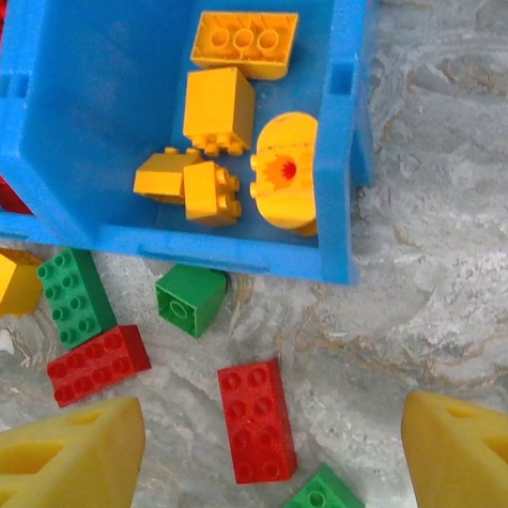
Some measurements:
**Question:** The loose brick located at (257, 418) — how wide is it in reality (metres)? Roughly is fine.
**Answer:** 0.03 metres.

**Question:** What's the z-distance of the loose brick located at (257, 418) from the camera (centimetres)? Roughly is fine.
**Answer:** 23 centimetres.

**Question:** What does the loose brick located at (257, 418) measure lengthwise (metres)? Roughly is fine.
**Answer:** 0.06 metres.

